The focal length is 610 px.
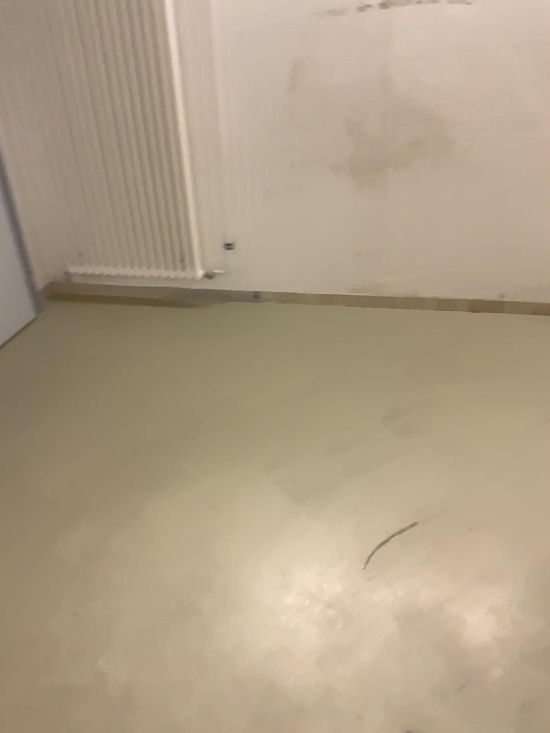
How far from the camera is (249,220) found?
2.99 metres

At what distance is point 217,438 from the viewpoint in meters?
2.31

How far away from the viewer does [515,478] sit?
2.05 metres

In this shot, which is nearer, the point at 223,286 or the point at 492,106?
the point at 492,106

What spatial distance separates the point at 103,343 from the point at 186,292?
56 cm

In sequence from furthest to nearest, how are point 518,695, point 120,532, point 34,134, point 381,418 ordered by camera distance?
point 34,134 > point 381,418 > point 120,532 > point 518,695

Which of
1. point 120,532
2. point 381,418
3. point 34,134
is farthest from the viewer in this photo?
point 34,134

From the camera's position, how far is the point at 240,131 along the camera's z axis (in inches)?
109

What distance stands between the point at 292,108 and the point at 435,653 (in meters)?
2.19

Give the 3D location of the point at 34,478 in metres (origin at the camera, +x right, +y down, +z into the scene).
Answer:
(-0.84, 0.42, 2.14)

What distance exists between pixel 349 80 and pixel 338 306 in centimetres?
108

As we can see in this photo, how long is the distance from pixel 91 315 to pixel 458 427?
194cm

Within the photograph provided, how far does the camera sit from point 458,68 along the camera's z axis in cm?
250

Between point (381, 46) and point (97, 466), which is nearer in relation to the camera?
point (97, 466)

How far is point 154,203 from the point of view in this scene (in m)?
2.95

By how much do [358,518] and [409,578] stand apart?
26 cm

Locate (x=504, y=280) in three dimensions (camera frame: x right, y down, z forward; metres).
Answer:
(1.12, -0.38, 2.96)

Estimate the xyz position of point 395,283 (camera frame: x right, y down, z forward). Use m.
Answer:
(0.61, -0.38, 3.05)

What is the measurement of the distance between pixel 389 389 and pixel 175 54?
67.3 inches

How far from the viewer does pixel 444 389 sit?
8.23 feet

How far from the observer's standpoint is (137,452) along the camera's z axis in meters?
2.24

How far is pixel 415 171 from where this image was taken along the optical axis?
2738 millimetres

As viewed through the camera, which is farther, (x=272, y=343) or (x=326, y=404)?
(x=272, y=343)
